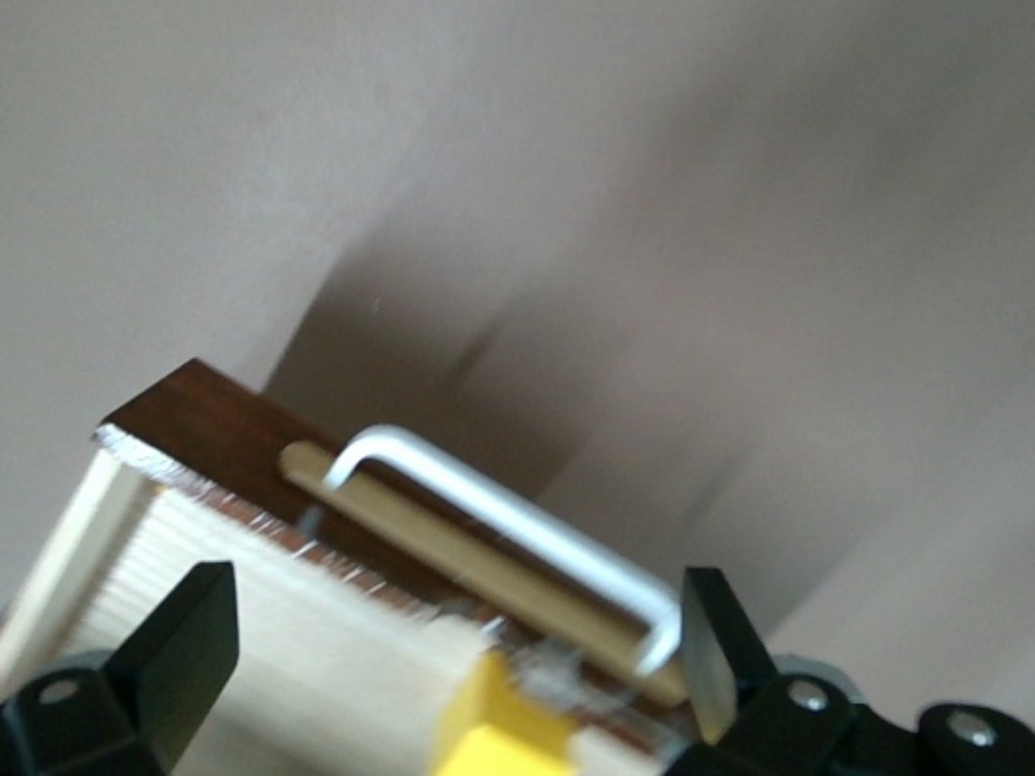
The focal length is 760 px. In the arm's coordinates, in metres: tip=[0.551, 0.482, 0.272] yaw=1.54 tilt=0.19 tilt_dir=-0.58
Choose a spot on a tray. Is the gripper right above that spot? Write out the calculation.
Tray: pixel (306, 637)
Going straight down, the gripper lands at: (542, 281)
Error right in the image ≈ -0.107 m
Error up in the image ≈ -0.150 m
Image right, in the arm's axes = (cos(yaw), sin(yaw)) = (cos(1.54), sin(1.54)) = (0.031, 1.000)
Image up, in the arm's axes = (-sin(yaw), cos(yaw)) = (-1.000, 0.031)
Move = error right × image right + error up × image up = -0.107 × (0.031, 1.000) + (-0.150) × (-1.000, 0.031) = (0.147, -0.112) m
Goal = tip + move = (0.551, 0.482) + (0.147, -0.112) = (0.698, 0.370) m
Distance to move = √(0.147² + (-0.112)²) = 0.185 m
Lined up (within 0.02 m)? 0.185 ≥ 0.02, so no
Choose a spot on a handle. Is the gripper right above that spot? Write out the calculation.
Handle: pixel (512, 524)
Going straight down, the gripper lands at: (542, 281)
Error right in the image ≈ -0.003 m
Error up in the image ≈ -0.063 m
Image right, in the arm's axes = (cos(yaw), sin(yaw)) = (cos(1.54), sin(1.54)) = (0.031, 1.000)
Image up, in the arm's axes = (-sin(yaw), cos(yaw)) = (-1.000, 0.031)
Move = error right × image right + error up × image up = -0.003 × (0.031, 1.000) + (-0.063) × (-1.000, 0.031) = (0.063, -0.005) m
Goal = tip + move = (0.551, 0.482) + (0.063, -0.005) = (0.614, 0.477) m
Distance to move = √(0.063² + (-0.005)²) = 0.063 m
Lined up (within 0.02 m)? 0.063 ≥ 0.02, so no
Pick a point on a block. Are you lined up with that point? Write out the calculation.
Block: pixel (502, 729)
Going straight down, the gripper lands at: (542, 281)
Error right in the image ≈ -0.007 m
Error up in the image ≈ -0.155 m
Image right, in the arm's axes = (cos(yaw), sin(yaw)) = (cos(1.54), sin(1.54)) = (0.031, 1.000)
Image up, in the arm's axes = (-sin(yaw), cos(yaw)) = (-1.000, 0.031)
Move = error right × image right + error up × image up = -0.007 × (0.031, 1.000) + (-0.155) × (-1.000, 0.031) = (0.155, -0.012) m
Goal = tip + move = (0.551, 0.482) + (0.155, -0.012) = (0.706, 0.470) m
Distance to move = √(0.155² + (-0.012)²) = 0.155 m
Lined up (within 0.02 m)? 0.155 ≥ 0.02, so no
